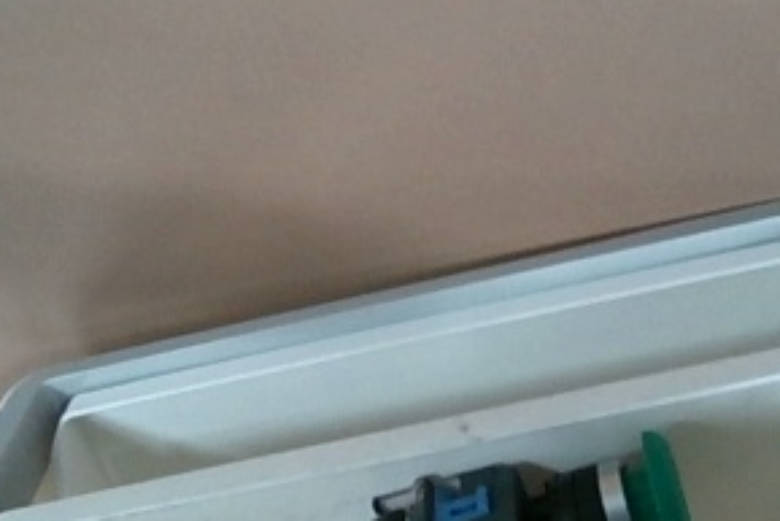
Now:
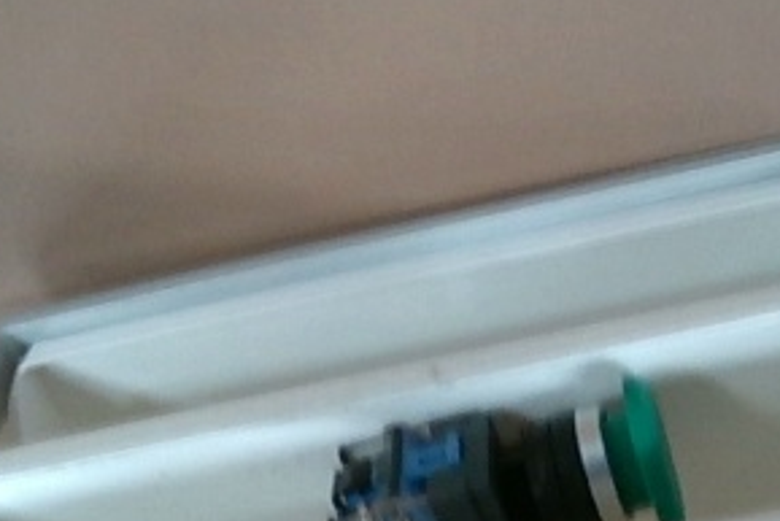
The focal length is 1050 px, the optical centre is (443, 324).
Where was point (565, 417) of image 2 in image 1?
[588, 470]
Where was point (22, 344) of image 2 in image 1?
[64, 396]
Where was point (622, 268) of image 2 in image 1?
[636, 325]
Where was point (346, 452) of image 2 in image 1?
[380, 502]
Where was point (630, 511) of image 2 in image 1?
out of view
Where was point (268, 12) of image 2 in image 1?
[303, 84]
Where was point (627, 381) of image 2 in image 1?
[646, 437]
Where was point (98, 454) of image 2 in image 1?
[145, 505]
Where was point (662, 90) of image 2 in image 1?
[674, 156]
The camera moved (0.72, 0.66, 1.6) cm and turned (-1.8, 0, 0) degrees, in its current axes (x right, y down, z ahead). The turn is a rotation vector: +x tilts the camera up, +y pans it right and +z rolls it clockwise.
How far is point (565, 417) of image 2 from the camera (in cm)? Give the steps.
Same point in image 1: (588, 470)
Lens distortion: small
Without the rotation = (588, 470) rotated by (1.8, 0, 0) degrees = (587, 437)
Shift in x = 587 − 565 = 22 px
Pixels from centre = 587 − 443 = 144 px
Depth = (focal length × move right − pixels from centre × move ahead) / shift = (1050 × 0.72 − 144 × 1.6) / 22 = (756 − 230.4) / 22 = 525.6 / 22 = 23.9 cm
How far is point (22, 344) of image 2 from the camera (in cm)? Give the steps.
Same point in image 1: (64, 396)
Lens distortion: small
Without the rotation = (64, 396) rotated by (1.8, 0, 0) degrees = (65, 363)
Shift in x = 65 − 22 = 43 px
Pixels from centre = 65 − 443 = -378 px
Depth = (focal length × move right − pixels from centre × move ahead) / shift = (1050 × 0.72 − (-378) × 1.6) / 43 = (756 − (-604.8)) / 43 = 1360.8 / 43 = 31.6 cm
